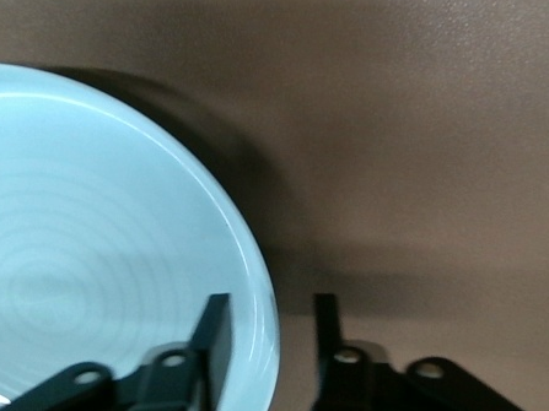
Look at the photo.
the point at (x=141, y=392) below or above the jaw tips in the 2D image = below
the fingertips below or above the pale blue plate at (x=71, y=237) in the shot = below
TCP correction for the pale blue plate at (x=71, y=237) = left by 0.07m; up by 0.03m
